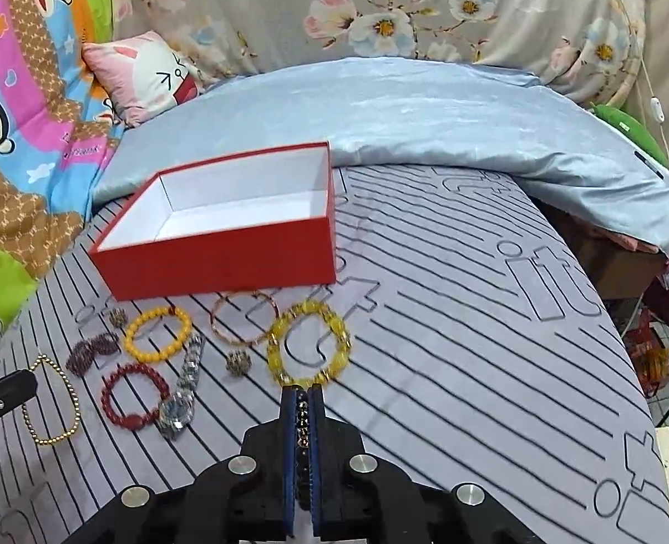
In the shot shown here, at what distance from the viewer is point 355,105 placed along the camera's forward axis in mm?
643

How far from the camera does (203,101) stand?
89.8 cm

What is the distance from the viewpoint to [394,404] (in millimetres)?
204

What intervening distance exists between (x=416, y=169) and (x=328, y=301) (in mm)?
276

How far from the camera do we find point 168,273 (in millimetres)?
280

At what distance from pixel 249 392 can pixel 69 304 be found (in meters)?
0.267

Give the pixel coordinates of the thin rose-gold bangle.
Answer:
[246, 317]

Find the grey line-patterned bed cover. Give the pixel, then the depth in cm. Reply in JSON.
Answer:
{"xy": [467, 338], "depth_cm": 23.6}

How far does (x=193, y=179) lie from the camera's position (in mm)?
411

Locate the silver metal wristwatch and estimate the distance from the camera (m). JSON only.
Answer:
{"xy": [185, 392], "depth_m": 0.219}

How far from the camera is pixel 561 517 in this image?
0.425 ft

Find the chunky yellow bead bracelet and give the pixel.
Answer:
[308, 349]

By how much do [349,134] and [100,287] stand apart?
1.316 ft

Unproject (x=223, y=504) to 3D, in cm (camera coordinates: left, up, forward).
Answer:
(2.2, -4.7, 5.6)

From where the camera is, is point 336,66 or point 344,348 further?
point 336,66

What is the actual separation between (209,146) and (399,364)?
48.0 centimetres

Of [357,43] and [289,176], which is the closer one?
[289,176]

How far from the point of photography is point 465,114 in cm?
59.4

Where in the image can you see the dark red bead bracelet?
(133, 395)

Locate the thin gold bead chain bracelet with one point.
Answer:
[50, 401]

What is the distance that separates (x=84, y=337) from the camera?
0.270 m

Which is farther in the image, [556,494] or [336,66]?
[336,66]

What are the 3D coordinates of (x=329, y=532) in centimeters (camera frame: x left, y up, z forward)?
(0.0, -5.5, 5.8)
